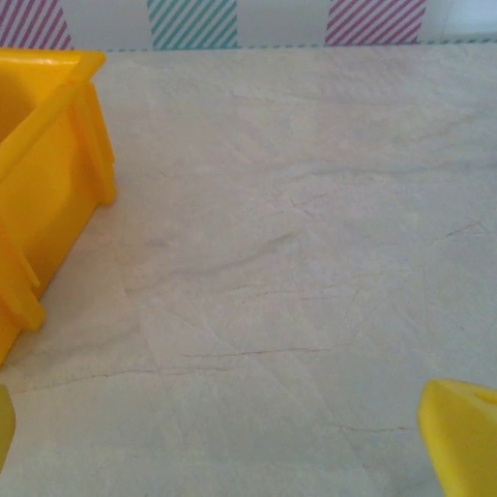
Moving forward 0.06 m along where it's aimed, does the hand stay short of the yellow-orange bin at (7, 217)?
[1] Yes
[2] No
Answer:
[1] Yes
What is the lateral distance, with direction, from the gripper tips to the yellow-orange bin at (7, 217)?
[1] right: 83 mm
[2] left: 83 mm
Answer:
[2] left: 83 mm
